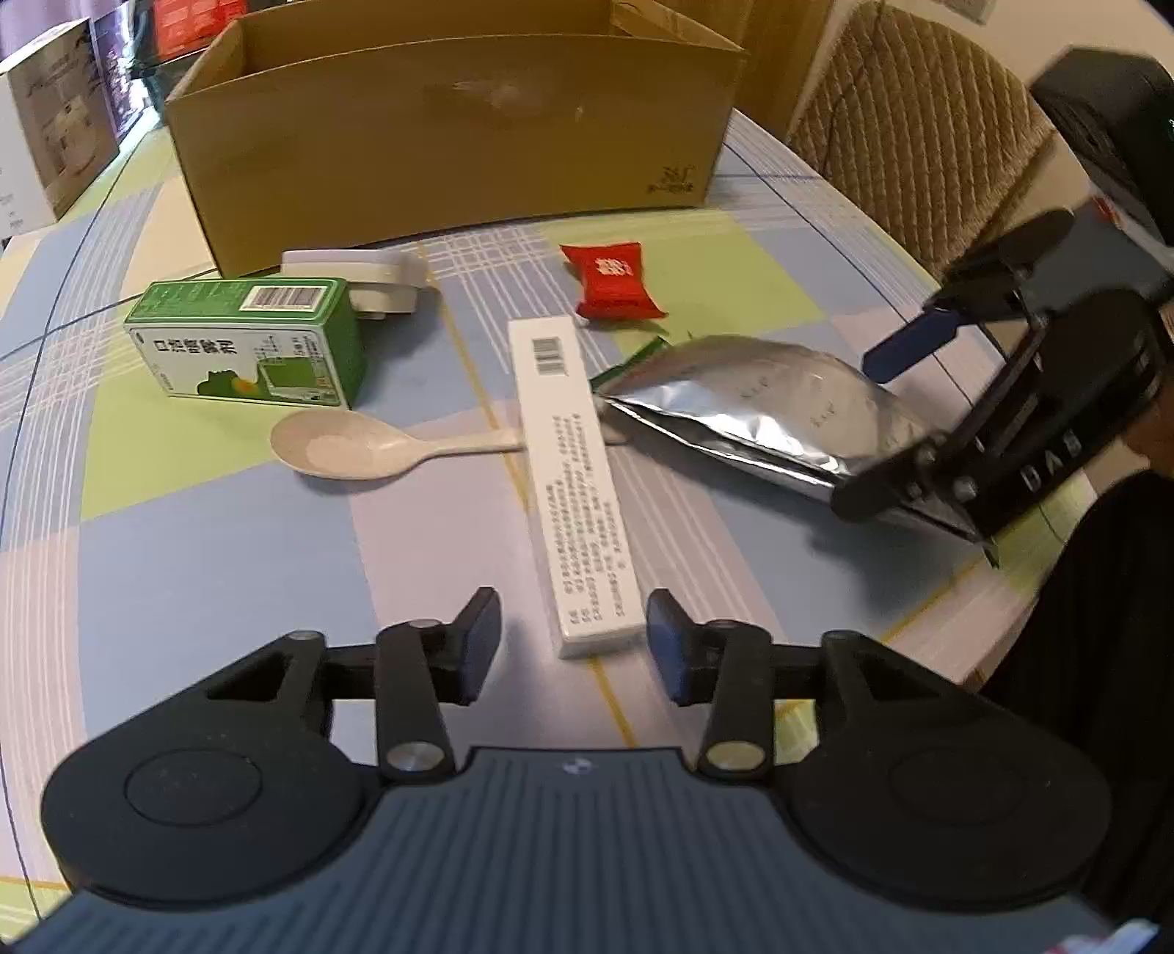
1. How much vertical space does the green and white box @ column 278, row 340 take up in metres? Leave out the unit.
0.056
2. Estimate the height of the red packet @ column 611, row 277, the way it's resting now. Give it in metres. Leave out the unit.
0.023
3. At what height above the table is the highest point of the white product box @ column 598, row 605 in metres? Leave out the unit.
0.049
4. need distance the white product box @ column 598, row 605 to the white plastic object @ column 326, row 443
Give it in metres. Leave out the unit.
0.134
